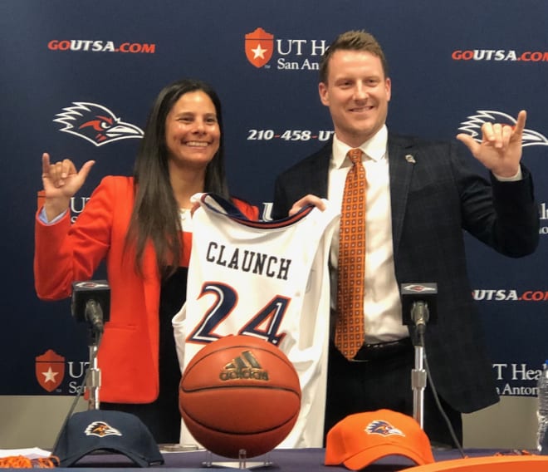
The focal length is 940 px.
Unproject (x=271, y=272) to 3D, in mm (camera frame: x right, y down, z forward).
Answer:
(-10, 129, 3301)

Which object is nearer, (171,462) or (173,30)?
(171,462)

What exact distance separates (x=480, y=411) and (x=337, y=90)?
1.77 m

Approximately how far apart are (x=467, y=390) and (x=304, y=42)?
179 cm

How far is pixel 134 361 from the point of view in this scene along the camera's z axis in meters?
3.51

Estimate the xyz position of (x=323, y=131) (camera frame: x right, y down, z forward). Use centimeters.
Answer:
(22, -47, 425)

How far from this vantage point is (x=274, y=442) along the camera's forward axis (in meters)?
2.07

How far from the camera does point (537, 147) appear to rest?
167 inches

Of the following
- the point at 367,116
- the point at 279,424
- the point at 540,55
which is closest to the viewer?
the point at 279,424

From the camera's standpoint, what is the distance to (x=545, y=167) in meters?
4.23

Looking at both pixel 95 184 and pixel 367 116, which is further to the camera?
pixel 95 184

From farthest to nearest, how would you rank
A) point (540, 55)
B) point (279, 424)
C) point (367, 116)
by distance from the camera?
point (540, 55) > point (367, 116) > point (279, 424)

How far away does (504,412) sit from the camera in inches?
167

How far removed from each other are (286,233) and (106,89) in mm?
1356

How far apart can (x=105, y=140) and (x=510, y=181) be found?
201cm

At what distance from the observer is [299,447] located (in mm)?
3170

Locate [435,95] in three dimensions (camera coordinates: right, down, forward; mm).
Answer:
(724, -627, 4234)

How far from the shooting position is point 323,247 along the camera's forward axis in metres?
3.33

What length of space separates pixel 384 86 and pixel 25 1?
5.82 ft

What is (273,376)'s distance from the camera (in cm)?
207

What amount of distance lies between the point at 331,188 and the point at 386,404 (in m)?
0.80

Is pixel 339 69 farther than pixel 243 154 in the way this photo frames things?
No

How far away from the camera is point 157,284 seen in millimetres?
3471
